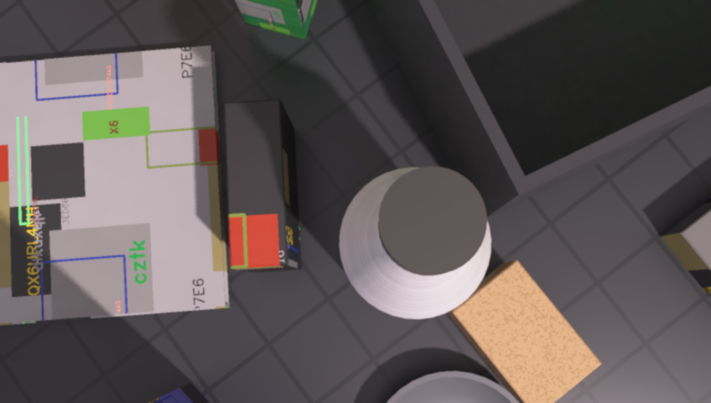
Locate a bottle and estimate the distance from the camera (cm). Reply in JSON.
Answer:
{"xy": [418, 238], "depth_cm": 21.4}

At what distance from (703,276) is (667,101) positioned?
10.2 cm

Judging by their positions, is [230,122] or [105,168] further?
[105,168]

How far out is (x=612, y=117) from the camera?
1.469 ft

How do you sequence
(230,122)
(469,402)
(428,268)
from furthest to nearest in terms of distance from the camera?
(469,402) > (230,122) > (428,268)

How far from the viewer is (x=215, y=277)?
1.422 ft

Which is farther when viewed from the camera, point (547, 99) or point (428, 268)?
point (547, 99)

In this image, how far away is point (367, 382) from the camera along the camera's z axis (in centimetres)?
43.6

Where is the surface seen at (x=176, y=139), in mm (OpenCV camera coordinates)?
(-102, -35, 443)

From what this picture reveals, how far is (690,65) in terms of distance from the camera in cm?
45.0

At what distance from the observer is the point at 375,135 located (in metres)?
0.45

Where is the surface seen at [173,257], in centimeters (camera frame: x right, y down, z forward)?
(-10.2, 3.1, 43.5)

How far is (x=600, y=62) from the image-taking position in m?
0.45

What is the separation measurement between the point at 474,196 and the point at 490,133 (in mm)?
120

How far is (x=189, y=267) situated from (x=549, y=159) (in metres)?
0.21

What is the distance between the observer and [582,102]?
0.45m

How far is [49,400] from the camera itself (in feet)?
1.44

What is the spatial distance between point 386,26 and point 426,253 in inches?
10.08
